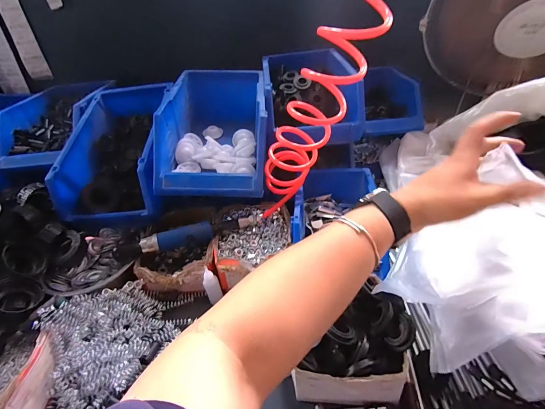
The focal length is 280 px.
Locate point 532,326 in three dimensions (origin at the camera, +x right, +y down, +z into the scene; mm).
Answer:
(217, 102, 261)

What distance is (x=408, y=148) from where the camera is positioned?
0.728 m

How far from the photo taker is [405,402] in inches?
13.96

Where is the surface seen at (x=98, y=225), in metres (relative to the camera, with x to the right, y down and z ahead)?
(-0.354, 0.041, 0.554)

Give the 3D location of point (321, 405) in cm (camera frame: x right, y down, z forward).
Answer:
(5.9, 24.9, 37.1)

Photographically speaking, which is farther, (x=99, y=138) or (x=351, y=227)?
(x=99, y=138)

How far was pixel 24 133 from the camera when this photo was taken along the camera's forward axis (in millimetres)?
642

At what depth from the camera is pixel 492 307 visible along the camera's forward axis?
0.286 meters

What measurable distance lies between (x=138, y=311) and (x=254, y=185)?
282 millimetres

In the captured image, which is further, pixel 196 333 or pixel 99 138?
pixel 99 138

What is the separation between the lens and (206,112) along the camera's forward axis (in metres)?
0.730

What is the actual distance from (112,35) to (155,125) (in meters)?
0.551

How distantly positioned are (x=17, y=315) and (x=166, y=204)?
0.274 m

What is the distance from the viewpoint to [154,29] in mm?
817

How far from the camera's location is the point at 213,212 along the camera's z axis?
1.927ft

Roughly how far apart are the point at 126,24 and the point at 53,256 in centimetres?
70.1

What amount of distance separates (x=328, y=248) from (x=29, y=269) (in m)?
0.501

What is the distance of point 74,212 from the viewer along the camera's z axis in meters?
0.541

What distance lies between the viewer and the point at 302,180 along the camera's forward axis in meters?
0.540

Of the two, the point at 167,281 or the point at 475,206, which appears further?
the point at 167,281

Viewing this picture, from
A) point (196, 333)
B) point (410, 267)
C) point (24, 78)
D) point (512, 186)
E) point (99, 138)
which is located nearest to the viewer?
point (196, 333)

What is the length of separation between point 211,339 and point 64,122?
0.807 meters

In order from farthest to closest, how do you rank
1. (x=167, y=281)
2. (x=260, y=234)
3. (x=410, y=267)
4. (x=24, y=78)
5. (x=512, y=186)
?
(x=24, y=78)
(x=260, y=234)
(x=167, y=281)
(x=410, y=267)
(x=512, y=186)
